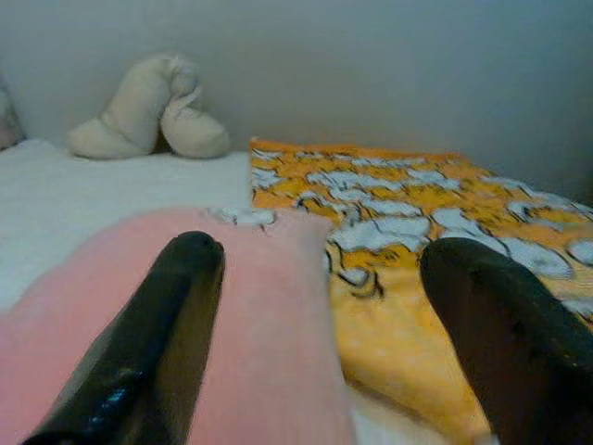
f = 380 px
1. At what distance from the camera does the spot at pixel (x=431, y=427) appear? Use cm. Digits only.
30.6
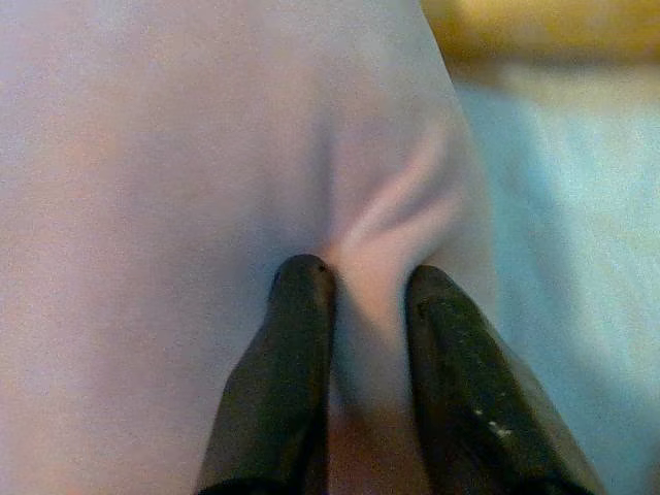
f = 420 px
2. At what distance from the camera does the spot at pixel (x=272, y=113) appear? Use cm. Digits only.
10.0
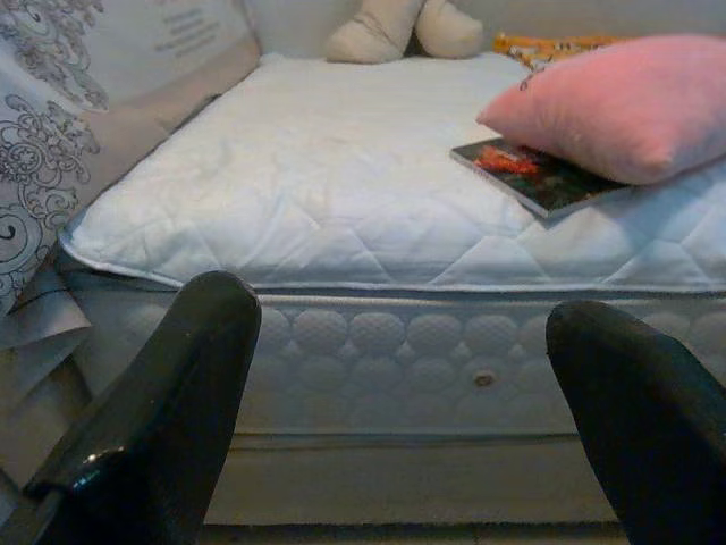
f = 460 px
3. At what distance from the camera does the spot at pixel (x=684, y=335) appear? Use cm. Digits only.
55.9
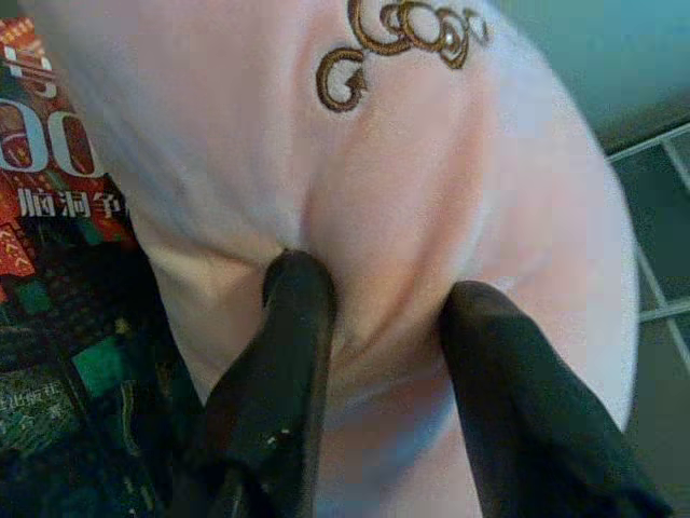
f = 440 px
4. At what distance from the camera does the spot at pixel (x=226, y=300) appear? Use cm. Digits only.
10.9
